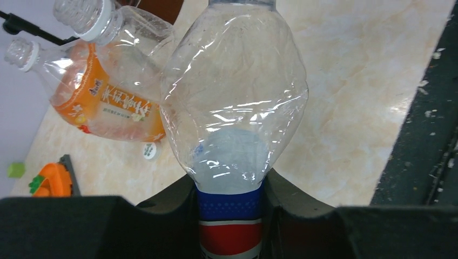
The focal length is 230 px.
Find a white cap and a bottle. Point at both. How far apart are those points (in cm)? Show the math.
White cap: pixel (152, 148), depth ≈ 35.6 cm
Bottle: pixel (234, 86), depth ≈ 9.0 cm
Offset across the image ≈ 13.2 cm
Depth offset = 35.6 - 9.0 = 26.6 cm
Straight-line distance = sqrt(offset across the image^2 + depth offset^2) = sqrt(13.2^2 + 26.6^2) = 29.7 cm
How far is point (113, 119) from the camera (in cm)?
28.2
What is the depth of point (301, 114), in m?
0.10
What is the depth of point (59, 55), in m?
0.24
